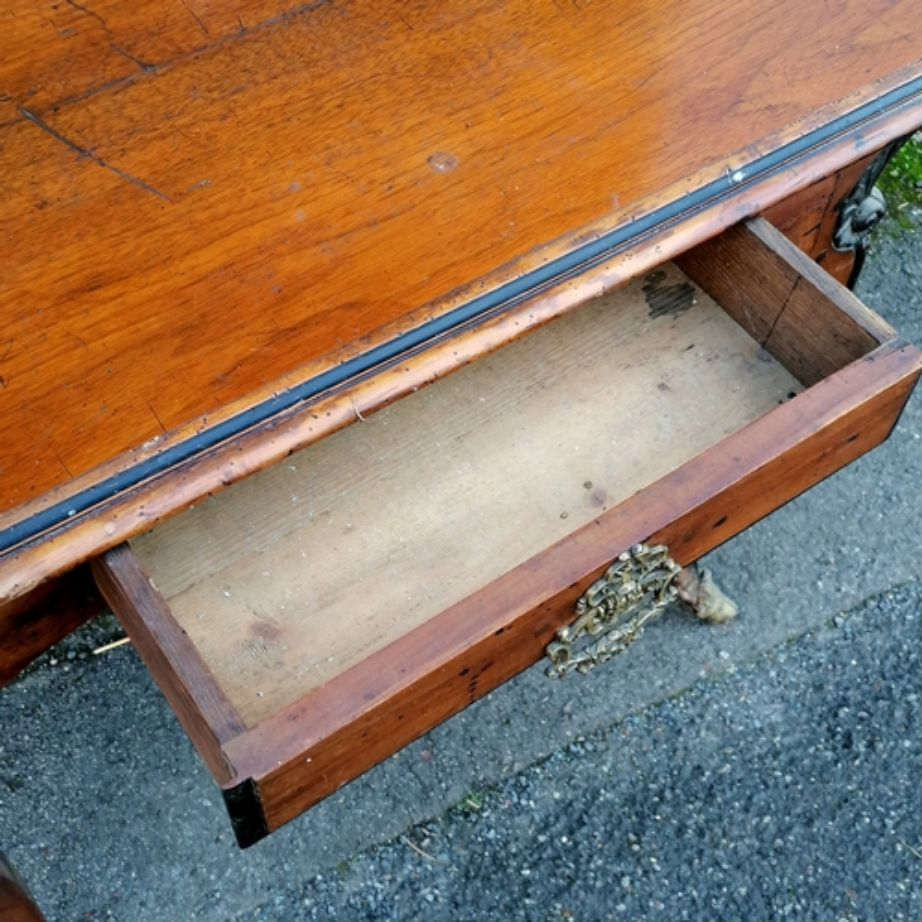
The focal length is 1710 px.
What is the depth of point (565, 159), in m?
1.146
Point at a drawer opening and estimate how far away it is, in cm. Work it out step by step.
Pixel: (452, 487)
Edge pixels: (187, 631), (740, 332)
Apparent size = sqrt((740 - 187)^2 + (631 - 332)^2) = 629 px
Real size: about 42.4 cm
Depth = focal length * real size / apparent size = 1710 * 42.4 / 629 = 115.3 cm
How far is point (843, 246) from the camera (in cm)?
129.7
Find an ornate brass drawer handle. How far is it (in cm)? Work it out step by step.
Pixel: (631, 607)
Edge pixels: (544, 651), (709, 570)
Apparent size = sqrt((709 - 544)^2 + (651 - 570)^2) = 184 px
Real size: about 11.7 cm
Depth = focal length * real size / apparent size = 1710 * 11.7 / 184 = 108.7 cm
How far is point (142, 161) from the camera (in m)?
1.137
